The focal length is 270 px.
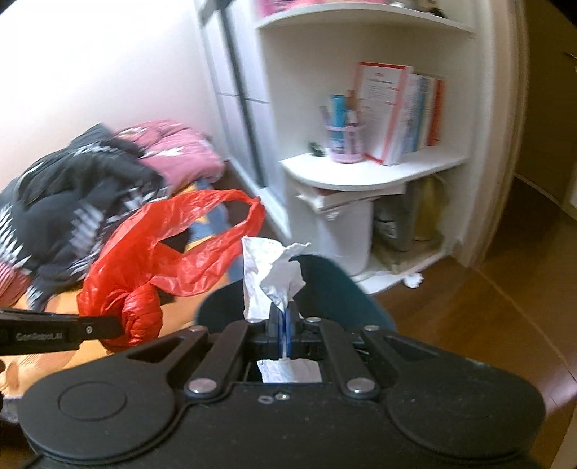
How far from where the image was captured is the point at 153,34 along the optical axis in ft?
3.54

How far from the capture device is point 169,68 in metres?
1.25

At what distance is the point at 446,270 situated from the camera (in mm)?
856

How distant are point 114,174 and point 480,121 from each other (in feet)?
3.26

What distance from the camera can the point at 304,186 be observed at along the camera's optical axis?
0.76m

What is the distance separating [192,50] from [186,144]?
80.8 cm

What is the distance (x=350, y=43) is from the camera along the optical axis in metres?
0.59

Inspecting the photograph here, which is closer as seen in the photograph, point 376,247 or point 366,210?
point 366,210

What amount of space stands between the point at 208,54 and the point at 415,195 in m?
1.34

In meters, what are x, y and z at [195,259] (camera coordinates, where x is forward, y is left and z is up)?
(0.223, 0.074, -0.012)

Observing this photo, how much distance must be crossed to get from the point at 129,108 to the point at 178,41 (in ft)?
1.66

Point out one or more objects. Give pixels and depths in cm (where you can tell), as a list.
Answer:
- white bin [346,235]: 79.1 cm
- floor [487,307]: 69.8 cm
- white corner shelf [361,173]: 62.1 cm
- pink pen cup [344,141]: 63.2 cm
- pink quilt [180,152]
- white tissue [274,278]

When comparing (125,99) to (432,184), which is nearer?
(432,184)

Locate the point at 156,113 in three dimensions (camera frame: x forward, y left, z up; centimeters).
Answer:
(138.6, 78.3, 81.9)

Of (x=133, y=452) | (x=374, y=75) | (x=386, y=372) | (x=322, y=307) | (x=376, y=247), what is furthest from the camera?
(x=376, y=247)

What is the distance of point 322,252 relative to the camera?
927 millimetres

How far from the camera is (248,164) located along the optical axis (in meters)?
1.34

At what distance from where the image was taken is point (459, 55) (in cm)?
48.3
